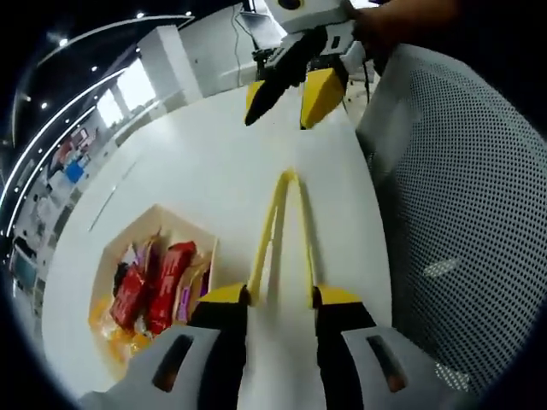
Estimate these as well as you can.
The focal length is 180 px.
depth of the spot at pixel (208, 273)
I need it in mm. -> 125 mm.
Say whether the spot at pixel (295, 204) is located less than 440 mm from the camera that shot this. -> Yes.
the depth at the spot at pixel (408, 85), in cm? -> 13.2 cm.
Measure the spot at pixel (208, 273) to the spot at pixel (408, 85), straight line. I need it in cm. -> 28.0 cm.
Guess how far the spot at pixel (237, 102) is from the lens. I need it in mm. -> 474 mm.
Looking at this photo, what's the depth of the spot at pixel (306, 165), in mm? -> 213 mm.
